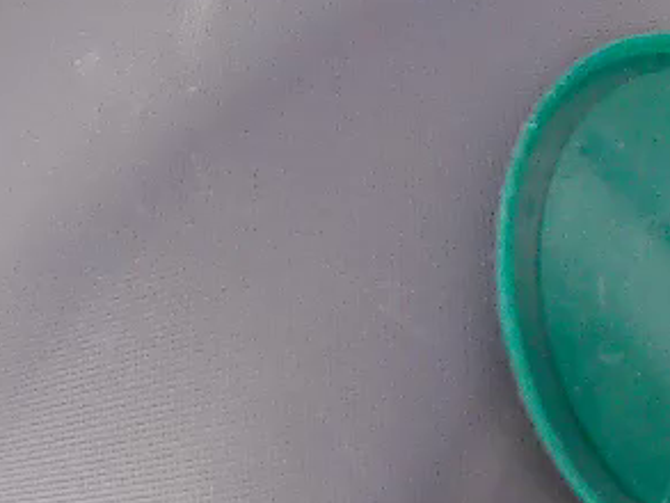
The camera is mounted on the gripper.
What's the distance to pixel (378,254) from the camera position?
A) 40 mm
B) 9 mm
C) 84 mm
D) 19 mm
C
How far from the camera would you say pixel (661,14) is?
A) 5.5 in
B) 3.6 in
B
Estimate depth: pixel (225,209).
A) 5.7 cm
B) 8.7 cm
B
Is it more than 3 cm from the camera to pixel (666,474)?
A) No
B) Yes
B
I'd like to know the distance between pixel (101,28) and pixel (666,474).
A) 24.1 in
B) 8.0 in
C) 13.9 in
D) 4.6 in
D
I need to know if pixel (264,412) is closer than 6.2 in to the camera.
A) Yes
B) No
A
